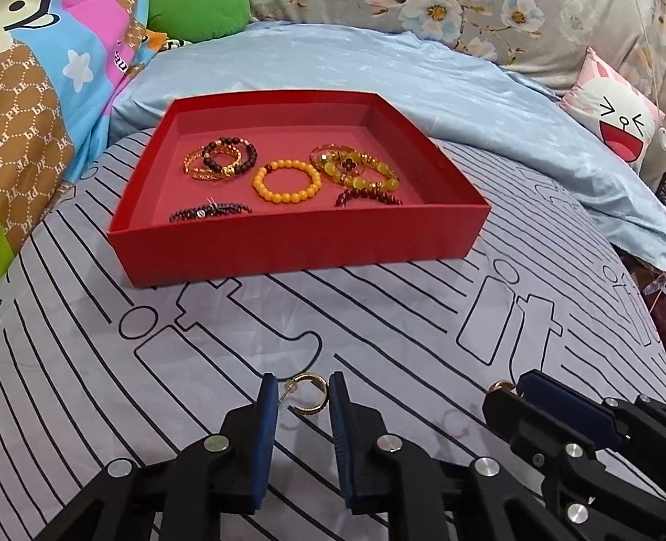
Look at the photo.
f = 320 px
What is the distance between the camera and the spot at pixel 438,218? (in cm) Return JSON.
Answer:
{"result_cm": 19.6}
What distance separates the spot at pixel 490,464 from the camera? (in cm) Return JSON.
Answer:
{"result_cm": 6.5}
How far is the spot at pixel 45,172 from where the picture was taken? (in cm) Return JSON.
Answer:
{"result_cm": 22.4}
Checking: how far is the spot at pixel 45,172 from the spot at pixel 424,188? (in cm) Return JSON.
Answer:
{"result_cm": 38.2}
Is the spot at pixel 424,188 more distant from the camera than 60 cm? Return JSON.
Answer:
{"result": false}
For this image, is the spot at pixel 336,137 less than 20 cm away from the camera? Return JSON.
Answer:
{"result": false}
